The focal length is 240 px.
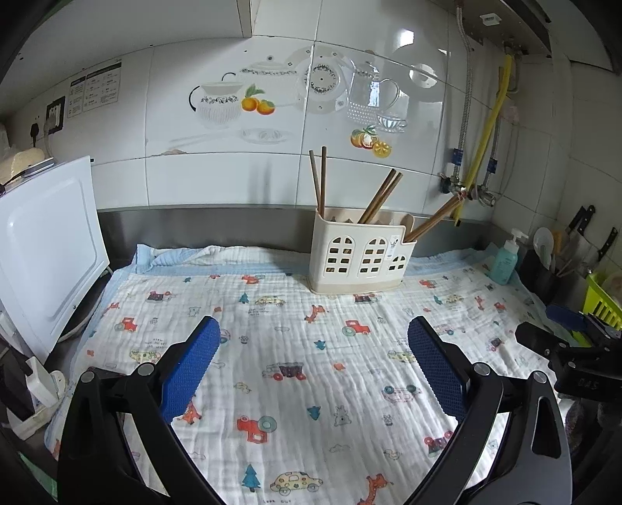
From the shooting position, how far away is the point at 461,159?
0.478 metres

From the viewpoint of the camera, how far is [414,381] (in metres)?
0.272

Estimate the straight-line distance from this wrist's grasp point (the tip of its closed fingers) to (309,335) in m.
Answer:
0.224

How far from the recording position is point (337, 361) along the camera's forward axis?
299 millimetres

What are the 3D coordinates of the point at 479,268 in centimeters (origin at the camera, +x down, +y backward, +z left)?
(5.1, -58.8, -49.3)

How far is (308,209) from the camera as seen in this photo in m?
0.485

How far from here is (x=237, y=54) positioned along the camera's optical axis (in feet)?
1.050

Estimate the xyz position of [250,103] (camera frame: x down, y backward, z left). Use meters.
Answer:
(-0.278, -0.378, 0.118)

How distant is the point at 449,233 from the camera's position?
0.598 meters

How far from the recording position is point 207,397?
221mm

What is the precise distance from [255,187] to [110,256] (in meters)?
0.397

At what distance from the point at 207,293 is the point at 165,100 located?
0.383m

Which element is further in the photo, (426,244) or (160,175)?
(426,244)

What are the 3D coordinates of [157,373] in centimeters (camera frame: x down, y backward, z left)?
(4.3, -6.3, 5.5)

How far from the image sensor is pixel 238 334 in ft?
1.044

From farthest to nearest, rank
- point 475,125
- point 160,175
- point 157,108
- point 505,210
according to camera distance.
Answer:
point 505,210, point 475,125, point 160,175, point 157,108

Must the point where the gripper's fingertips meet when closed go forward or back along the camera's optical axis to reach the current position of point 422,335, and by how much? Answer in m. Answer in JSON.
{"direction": "back", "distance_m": 0.036}

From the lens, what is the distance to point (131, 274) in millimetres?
380

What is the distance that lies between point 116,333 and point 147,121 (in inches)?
15.46

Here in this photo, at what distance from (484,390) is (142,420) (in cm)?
10.4

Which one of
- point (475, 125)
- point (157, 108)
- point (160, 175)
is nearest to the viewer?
point (157, 108)

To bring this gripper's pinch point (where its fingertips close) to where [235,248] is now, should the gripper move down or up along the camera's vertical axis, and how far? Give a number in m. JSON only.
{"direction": "up", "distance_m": 0.041}

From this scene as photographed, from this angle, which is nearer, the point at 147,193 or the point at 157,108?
the point at 157,108

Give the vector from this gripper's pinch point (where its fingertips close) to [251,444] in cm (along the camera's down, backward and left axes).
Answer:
(16.5, -5.1, 6.4)

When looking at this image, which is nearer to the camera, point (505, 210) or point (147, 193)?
point (147, 193)

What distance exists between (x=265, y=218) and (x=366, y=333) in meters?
0.288

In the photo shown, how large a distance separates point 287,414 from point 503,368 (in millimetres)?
359
